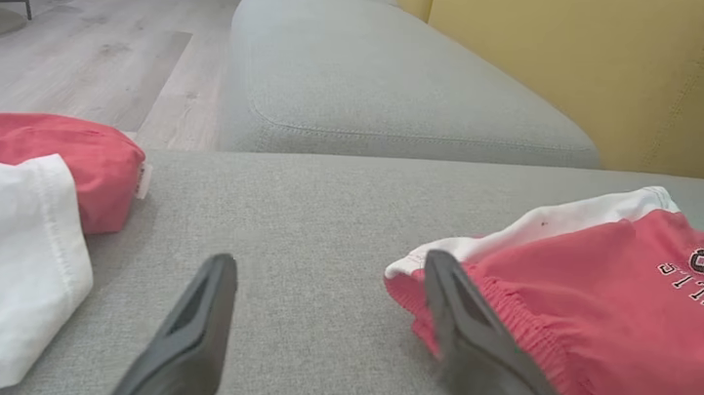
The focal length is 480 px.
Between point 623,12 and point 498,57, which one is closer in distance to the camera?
point 623,12

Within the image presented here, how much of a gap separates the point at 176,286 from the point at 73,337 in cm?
5.8

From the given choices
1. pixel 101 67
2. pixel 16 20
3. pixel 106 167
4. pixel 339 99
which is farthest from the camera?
pixel 16 20

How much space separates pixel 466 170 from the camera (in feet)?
1.57

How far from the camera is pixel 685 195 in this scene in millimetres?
500

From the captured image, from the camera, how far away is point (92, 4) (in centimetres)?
261.4

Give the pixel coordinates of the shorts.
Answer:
(631, 323)

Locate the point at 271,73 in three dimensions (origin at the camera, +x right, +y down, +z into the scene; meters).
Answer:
(-0.125, -0.193, 0.753)

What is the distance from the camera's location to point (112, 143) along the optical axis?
29.9 centimetres

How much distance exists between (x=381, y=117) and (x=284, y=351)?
475mm

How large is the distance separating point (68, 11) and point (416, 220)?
268.5 centimetres

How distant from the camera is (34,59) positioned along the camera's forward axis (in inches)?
66.87

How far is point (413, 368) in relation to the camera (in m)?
0.24

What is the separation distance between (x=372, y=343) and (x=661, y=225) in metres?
0.23

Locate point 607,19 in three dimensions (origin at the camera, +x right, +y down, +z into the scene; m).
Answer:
(0.431, -0.301, 0.834)

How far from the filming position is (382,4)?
149.5 cm

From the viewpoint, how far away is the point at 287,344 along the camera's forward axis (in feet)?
0.79

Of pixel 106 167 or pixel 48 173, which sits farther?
pixel 106 167
